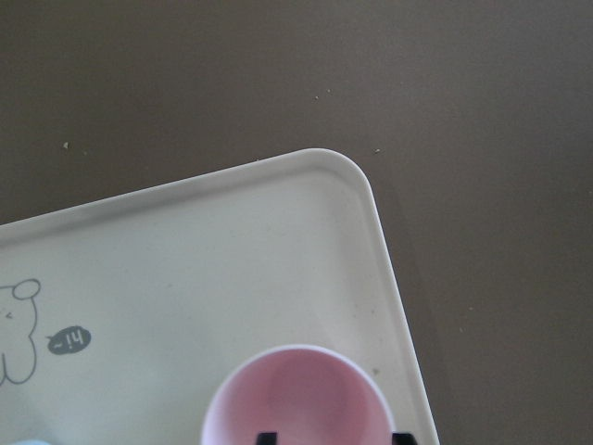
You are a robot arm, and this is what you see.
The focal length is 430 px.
1. Point 334,73 — depth? Tell me briefly.
About 28.1 centimeters from the camera.
2. How far from the camera would you say point 420,29 is? Tell me briefly.
Looks like 28.0 centimeters.
3. Depth reading at point 514,117? Tell me briefly.
It's roughly 26.5 centimeters from the lens.
4. How far is point 125,61 from where the picture was taken? Tell me briefly.
About 29.5 centimeters.
5. Find the distance between point 576,322 and the camera. Tell me briefly.
24.4 centimeters or so.
